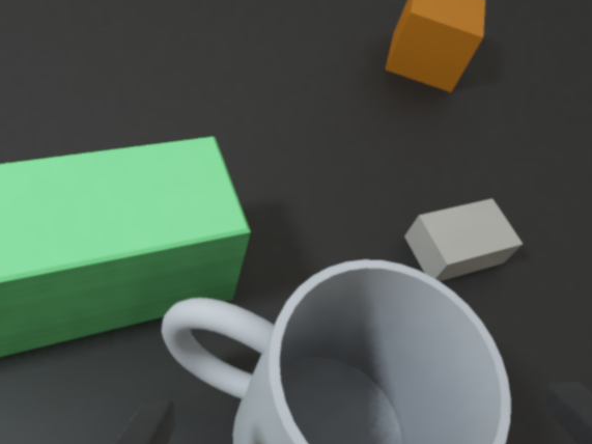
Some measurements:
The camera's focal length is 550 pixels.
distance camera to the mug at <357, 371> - 248 mm
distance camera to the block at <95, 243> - 193 mm
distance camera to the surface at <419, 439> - 218 mm
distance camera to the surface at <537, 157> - 363 mm
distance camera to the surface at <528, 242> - 319 mm
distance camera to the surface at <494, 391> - 170 mm
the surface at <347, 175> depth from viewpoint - 318 mm
